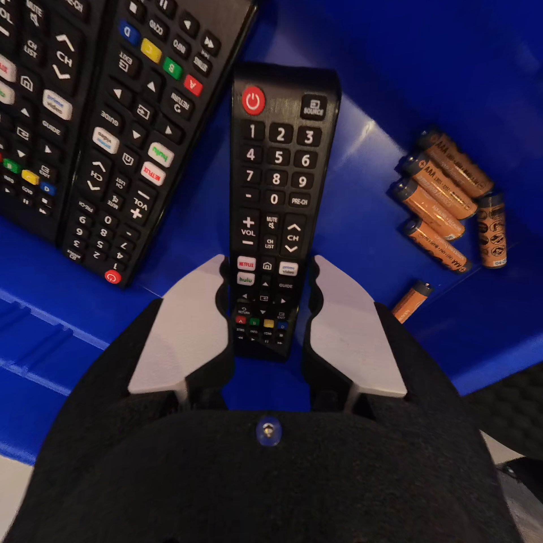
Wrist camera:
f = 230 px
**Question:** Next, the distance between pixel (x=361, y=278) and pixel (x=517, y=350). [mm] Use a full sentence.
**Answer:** Taking depth into account, pixel (x=361, y=278) and pixel (x=517, y=350) are 76 mm apart.

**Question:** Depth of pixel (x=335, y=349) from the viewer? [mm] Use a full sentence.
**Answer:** In camera coordinates, pixel (x=335, y=349) has a depth of 73 mm.

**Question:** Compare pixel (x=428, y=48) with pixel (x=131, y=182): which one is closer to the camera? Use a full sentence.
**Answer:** The nearer to the camera, of pixel (x=428, y=48) and pixel (x=131, y=182), is pixel (x=428, y=48).

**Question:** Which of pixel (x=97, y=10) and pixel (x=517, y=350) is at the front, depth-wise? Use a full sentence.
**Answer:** In the comparison between pixel (x=97, y=10) and pixel (x=517, y=350), the closer to the camera is pixel (x=97, y=10).

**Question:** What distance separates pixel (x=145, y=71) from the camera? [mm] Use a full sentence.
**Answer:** The photo places pixel (x=145, y=71) at a depth of 90 mm.

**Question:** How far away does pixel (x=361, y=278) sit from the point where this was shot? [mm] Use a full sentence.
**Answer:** From the viewpoint of this photo, pixel (x=361, y=278) is 148 mm away.

